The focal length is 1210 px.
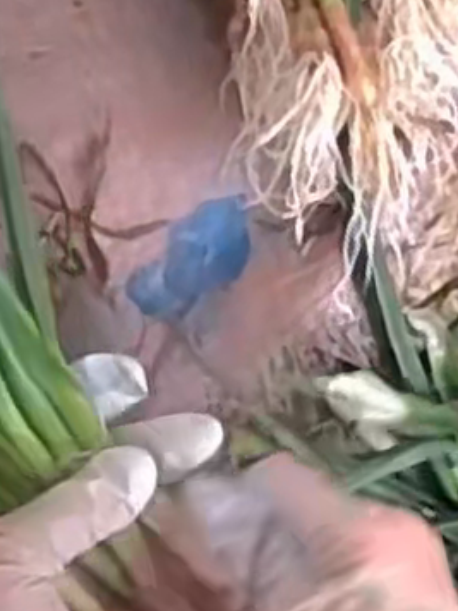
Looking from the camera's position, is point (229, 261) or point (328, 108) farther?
point (229, 261)

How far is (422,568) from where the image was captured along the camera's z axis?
0.412m

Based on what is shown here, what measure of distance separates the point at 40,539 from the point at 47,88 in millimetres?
215

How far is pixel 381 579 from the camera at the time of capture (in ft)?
1.298

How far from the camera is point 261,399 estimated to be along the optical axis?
54.0cm

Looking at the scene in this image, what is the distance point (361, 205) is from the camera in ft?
1.549

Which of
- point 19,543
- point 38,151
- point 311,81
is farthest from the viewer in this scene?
point 38,151

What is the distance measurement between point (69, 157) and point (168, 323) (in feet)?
0.273

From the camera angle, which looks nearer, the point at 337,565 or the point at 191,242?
the point at 337,565

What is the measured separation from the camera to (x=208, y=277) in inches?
20.97

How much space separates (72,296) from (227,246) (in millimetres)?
71

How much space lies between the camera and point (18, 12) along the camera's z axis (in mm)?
540

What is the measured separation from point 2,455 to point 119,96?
0.183 m

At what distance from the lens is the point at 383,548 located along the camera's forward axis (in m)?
0.400

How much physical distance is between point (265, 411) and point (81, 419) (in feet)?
0.447

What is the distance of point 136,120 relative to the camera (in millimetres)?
527

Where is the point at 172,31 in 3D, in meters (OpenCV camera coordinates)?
(-0.026, -0.125, 0.549)

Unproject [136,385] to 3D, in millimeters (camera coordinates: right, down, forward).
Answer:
(-33, 28, 429)

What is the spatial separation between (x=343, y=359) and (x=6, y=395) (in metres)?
0.178

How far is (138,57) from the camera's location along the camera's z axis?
1.775 feet

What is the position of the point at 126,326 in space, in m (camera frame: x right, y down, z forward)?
(-0.044, 0.009, 0.516)

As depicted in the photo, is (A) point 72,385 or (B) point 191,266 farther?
(B) point 191,266

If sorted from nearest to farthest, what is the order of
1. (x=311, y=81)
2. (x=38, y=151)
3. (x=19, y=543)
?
(x=19, y=543) < (x=311, y=81) < (x=38, y=151)
